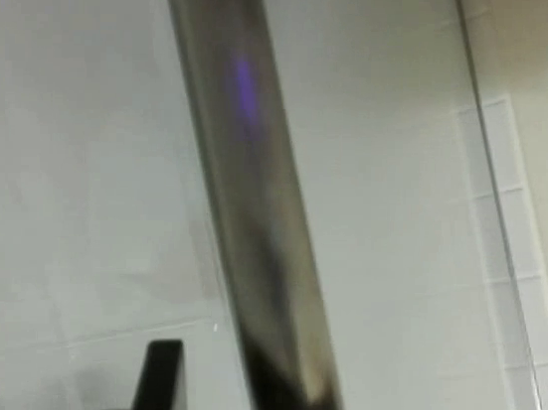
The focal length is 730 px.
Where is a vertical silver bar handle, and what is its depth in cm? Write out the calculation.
Location: (253, 202)
Endpoints: (217, 239), (307, 221)
Size in pixels = √((307 − 217)² + (239 − 221)²) = 92 px
Actual size ≈ 2.0 cm
Depth = focal length × actual size ÷ size in pixels = 730 × 2.0 ÷ 92 = 15.9 cm
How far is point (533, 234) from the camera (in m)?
0.911
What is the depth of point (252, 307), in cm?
15.4
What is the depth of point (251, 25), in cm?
15.1
